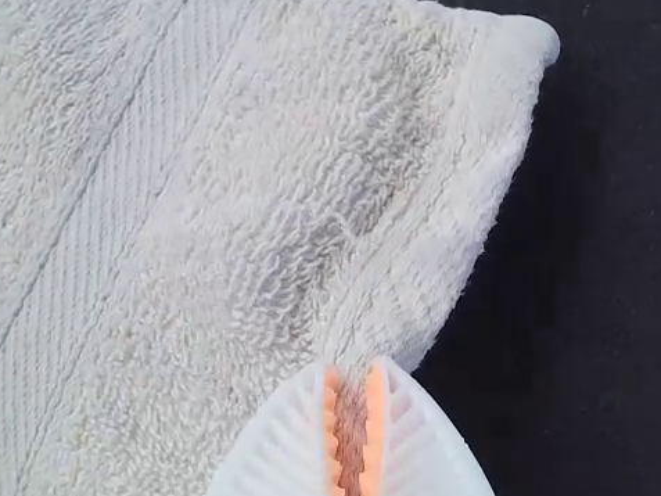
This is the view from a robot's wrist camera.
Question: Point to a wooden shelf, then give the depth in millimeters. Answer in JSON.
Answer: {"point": null, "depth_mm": null}

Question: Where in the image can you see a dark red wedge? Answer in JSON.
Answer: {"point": null}

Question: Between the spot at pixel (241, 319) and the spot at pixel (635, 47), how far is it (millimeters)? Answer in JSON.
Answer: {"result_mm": 105}

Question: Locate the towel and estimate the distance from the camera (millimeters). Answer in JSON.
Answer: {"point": [168, 184], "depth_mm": 156}

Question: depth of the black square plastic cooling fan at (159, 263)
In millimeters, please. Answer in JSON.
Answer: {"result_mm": null}

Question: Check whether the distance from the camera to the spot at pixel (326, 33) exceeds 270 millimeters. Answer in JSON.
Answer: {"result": false}

